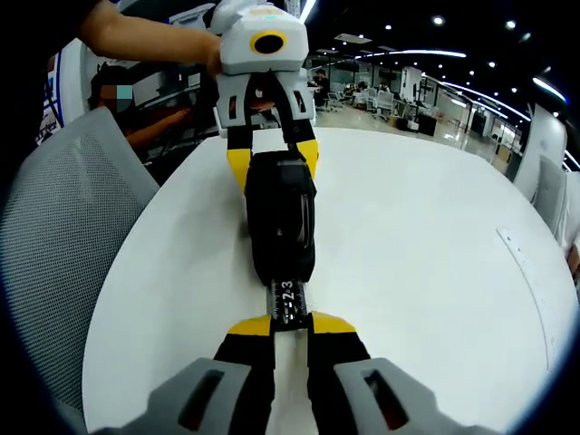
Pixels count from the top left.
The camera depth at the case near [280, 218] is 12.0 centimetres.
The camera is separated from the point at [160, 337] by 10.5 centimetres.
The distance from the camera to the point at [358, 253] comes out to 17.0 centimetres.
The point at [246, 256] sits 16.9 centimetres from the camera.
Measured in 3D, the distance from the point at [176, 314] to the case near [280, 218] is 11.7 centimetres.
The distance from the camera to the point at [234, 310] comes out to 13.1 centimetres.
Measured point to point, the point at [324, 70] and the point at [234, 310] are 576.8 centimetres apart.
